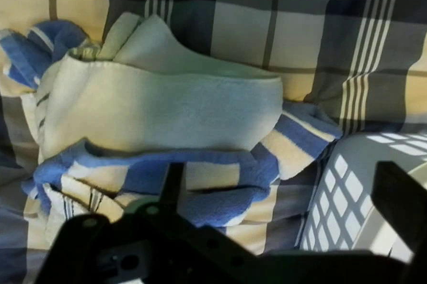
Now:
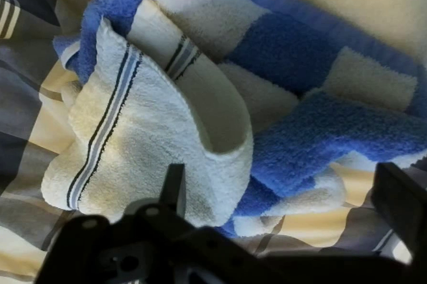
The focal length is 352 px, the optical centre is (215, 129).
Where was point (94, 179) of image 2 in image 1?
hidden
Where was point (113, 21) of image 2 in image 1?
[51, 184]
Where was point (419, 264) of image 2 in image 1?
on the gripper
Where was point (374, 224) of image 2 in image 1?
[287, 230]
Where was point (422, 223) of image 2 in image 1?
on the gripper
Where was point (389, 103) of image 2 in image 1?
[226, 183]
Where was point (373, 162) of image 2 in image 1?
[221, 224]
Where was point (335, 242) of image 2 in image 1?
[264, 250]
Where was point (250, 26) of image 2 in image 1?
[127, 170]
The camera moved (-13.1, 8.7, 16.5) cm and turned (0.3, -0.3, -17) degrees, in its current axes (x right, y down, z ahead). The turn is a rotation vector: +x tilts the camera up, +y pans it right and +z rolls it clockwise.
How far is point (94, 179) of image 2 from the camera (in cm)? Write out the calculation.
Same point in image 1: hidden, so can't triangulate
Estimated depth ≈ 30.1 cm
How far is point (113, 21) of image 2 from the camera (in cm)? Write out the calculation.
Same point in image 1: (51, 184)
Lens distortion: small
With the camera's turn undone = (51, 184) rotated by (-0.3, 0.3, 17) degrees = (44, 136)
Shift in y = 136 − 21 = 115 px
Pixels from centre = 136 − 129 = 7 px
Depth = (focal length × move down − pixels from centre × move ahead) ÷ shift = (352 × 8.7 − 7 × 16.5) ÷ 115 = (3062.4 − 115.5) ÷ 115 = 2946.9 ÷ 115 = 25.6 cm
